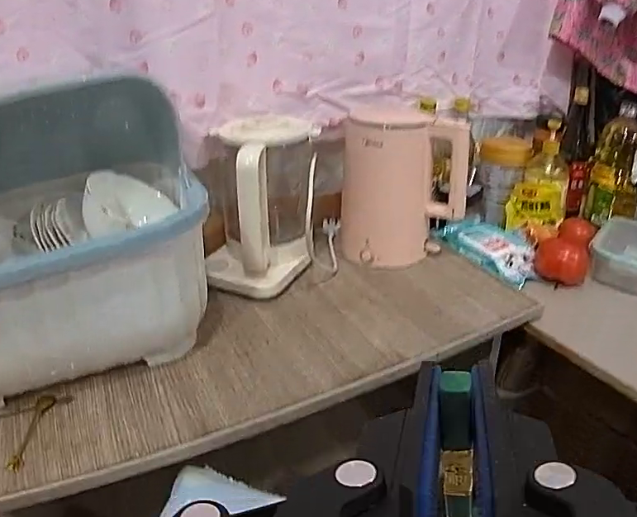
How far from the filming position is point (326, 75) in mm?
809

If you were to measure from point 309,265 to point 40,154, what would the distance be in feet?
1.461

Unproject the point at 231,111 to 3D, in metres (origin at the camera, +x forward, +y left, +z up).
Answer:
(0.748, 0.139, 0.217)

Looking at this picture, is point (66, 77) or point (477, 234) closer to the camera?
point (66, 77)

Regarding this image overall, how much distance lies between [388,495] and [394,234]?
711 millimetres

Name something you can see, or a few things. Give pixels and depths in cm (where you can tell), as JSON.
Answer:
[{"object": "blue dish rack", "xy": [51, 236], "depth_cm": 58.0}, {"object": "green chopstick", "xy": [456, 500]}, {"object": "pink kettle", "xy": [394, 191], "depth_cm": 74.5}, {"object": "wooden table", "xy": [307, 335], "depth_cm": 64.3}]

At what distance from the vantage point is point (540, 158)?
0.860 m

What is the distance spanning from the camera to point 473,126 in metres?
1.017

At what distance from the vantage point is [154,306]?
53.7cm

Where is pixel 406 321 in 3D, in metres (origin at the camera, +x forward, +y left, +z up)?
(0.662, -0.115, -0.084)

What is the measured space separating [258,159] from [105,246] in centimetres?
24.2

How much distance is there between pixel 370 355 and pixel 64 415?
377mm

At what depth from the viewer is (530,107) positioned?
102.7 cm

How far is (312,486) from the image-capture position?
0.252 feet

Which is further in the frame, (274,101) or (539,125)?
(539,125)

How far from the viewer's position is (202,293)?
587mm

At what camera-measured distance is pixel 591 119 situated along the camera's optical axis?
2.969ft

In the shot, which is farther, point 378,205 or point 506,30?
point 506,30
